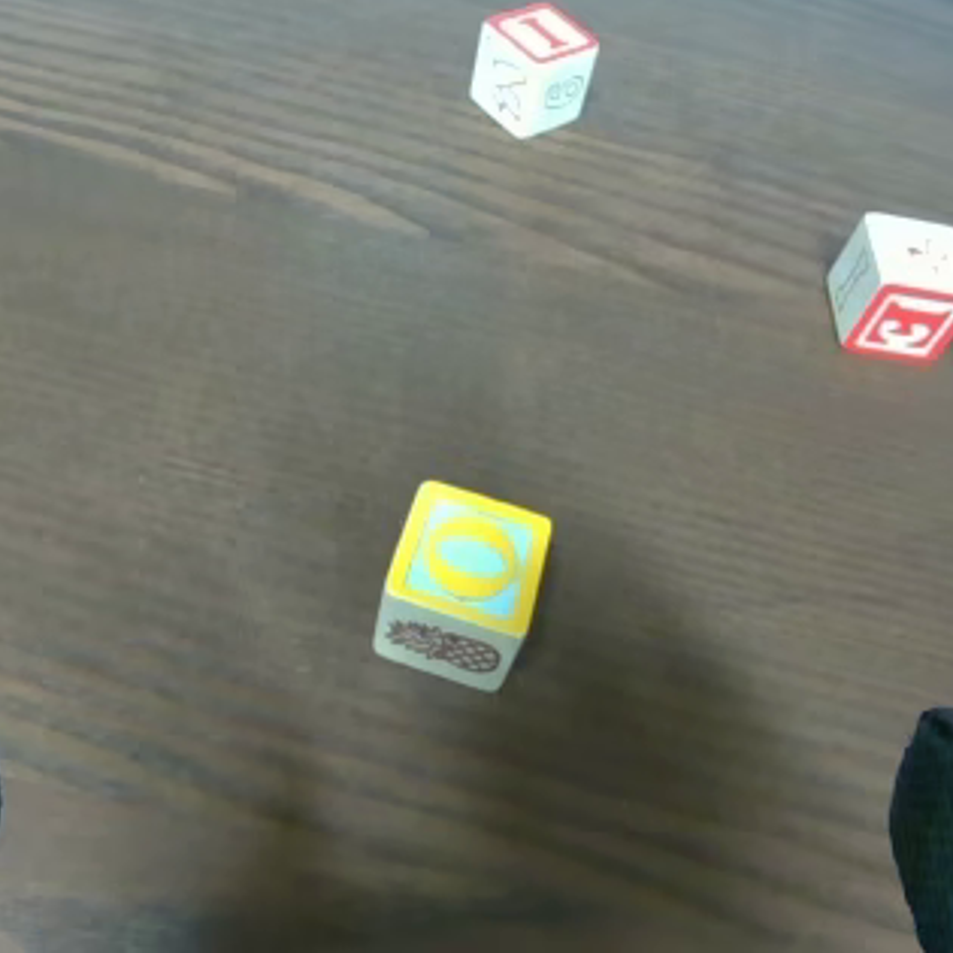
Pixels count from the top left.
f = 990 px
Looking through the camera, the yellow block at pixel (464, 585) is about 20.1 cm away.
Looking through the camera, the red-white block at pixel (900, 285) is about 28.0 cm away.
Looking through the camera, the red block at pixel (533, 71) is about 32.3 cm away.
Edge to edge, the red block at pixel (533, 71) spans 4.0 cm.
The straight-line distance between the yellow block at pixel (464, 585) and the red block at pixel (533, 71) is 19.3 cm.
